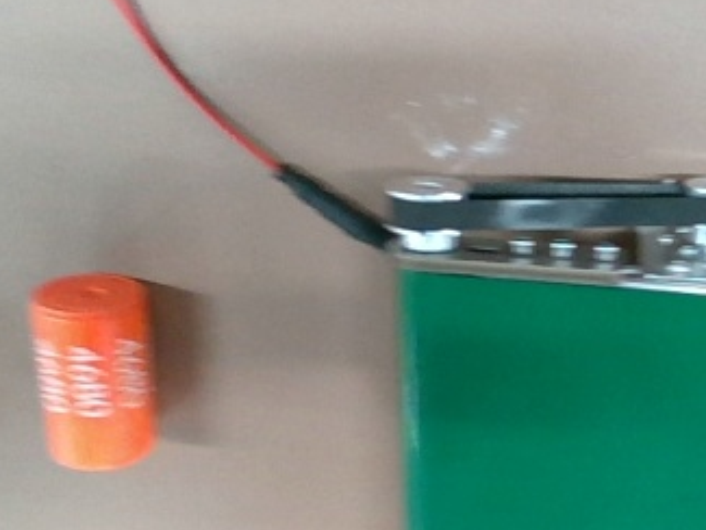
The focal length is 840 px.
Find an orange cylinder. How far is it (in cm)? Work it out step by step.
Pixel: (94, 355)
Opposite edges: (87, 274), (99, 467)
Apparent size = sqrt((99 - 87)^2 + (467 - 274)^2) = 193 px
Actual size ≈ 8.8 cm
Distance = focal length * actual size / apparent size = 840 * 8.8 / 193 = 38.3 cm
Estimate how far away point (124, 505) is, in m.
0.451
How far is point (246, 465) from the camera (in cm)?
42.7
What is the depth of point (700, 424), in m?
0.296
